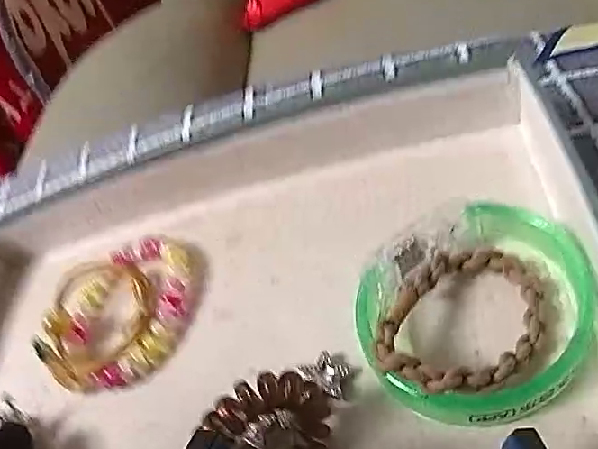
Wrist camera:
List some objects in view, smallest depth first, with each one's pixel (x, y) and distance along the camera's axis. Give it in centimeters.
- gold bracelet: [65, 341]; 20.5 cm
- pink and yellow bracelet: [160, 273]; 22.6 cm

